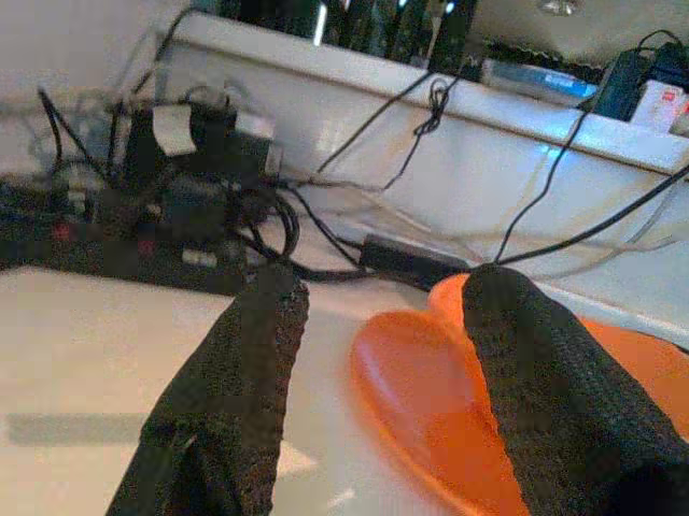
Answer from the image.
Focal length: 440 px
Is the point at (186, 373) more remote from the camera than the point at (172, 188)? No.
how far apart the point at (186, 373) and the point at (451, 177) Taking depth into account, the point at (186, 373) and the point at (451, 177) are 50.9 centimeters apart.
distance camera the point at (451, 177) The point at (451, 177) is at a depth of 53.9 centimeters.
What's the length of the vector from the point at (589, 460) to the point at (172, 188)? The distance separating the point at (589, 460) and the point at (172, 188) is roughly 29.8 centimeters.
i need the depth for the point at (589, 460) The estimated depth of the point at (589, 460) from the camera is 5.7 centimeters.
i need the depth for the point at (415, 47) The distance between the lens and the point at (415, 47) is 57.4 centimeters.
Quick one: how much further out is the point at (371, 362) than the point at (299, 305)? The point at (371, 362) is farther from the camera than the point at (299, 305) by 17.3 centimeters.
